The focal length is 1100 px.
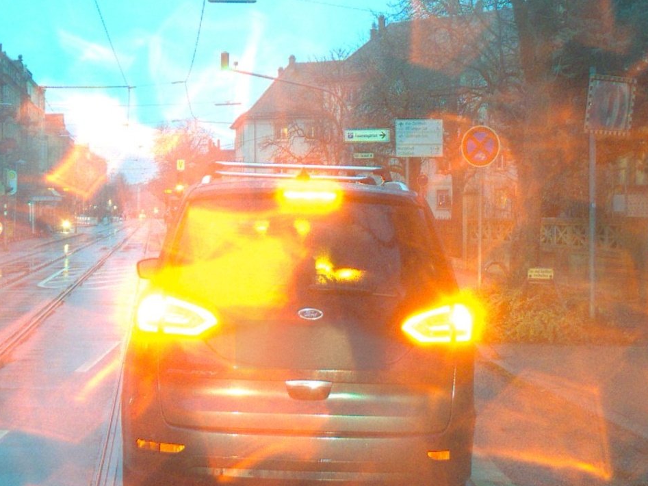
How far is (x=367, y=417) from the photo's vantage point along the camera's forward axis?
513 cm

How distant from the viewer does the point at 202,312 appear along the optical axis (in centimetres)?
517

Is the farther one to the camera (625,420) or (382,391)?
(625,420)

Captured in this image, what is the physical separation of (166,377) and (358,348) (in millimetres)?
919

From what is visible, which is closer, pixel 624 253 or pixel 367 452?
pixel 367 452

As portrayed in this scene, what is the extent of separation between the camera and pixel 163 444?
5231mm

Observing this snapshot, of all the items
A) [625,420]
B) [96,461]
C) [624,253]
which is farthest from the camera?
[624,253]

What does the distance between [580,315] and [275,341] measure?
10130 millimetres

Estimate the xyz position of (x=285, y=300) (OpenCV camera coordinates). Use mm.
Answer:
(-180, 258, 5187)

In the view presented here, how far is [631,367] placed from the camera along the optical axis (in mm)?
12169

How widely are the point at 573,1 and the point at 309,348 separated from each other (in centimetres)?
1436

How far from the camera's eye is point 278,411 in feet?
16.7

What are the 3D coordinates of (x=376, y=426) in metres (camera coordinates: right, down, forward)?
(0.24, 0.81, 5.15)

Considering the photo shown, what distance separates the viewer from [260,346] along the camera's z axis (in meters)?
5.15

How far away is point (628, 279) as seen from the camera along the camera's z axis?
20.4 metres

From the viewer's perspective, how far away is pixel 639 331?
14938 millimetres

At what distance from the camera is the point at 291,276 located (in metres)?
5.20

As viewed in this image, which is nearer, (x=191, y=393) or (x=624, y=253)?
(x=191, y=393)

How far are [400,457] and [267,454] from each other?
0.61 meters

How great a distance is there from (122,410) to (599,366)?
8.22m

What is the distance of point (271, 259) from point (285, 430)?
0.77 meters

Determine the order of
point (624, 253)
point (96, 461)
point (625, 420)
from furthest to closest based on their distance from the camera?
1. point (624, 253)
2. point (625, 420)
3. point (96, 461)

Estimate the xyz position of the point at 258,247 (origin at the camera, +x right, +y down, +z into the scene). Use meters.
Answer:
(-0.31, 0.02, 5.19)
